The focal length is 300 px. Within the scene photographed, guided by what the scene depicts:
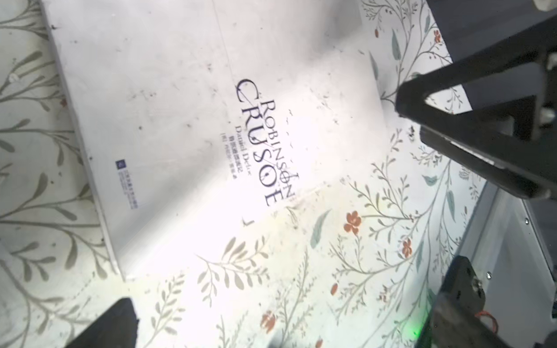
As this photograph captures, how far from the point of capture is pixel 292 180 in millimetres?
201

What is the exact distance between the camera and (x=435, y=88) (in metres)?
0.147

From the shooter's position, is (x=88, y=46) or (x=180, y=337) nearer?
(x=88, y=46)

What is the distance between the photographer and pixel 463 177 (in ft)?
1.188

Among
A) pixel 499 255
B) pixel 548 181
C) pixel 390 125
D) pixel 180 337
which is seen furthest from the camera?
pixel 499 255

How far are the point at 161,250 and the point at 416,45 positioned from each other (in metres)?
0.314

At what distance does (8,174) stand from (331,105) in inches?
7.43

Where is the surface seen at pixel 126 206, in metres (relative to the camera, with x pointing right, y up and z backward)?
(-0.074, -0.014, -0.149)

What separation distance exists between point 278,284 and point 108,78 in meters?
0.157

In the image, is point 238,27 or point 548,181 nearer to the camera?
point 548,181

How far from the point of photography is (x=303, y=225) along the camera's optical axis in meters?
0.227

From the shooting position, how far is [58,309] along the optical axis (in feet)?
0.482

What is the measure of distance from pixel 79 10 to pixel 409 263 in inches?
12.34

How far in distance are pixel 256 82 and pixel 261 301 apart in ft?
0.437

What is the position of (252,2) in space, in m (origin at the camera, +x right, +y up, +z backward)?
(-0.017, 0.109, -0.192)

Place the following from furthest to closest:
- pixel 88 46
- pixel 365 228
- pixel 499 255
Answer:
pixel 499 255, pixel 365 228, pixel 88 46

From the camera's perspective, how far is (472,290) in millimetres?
350

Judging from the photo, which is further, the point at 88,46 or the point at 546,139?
the point at 88,46

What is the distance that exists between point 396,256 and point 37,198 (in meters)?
0.271

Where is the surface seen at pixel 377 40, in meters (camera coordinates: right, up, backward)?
(0.097, 0.123, -0.282)

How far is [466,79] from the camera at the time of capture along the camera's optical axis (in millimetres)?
139

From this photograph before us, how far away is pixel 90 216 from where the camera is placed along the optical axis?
0.503 feet

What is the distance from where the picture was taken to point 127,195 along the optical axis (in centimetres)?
14.9
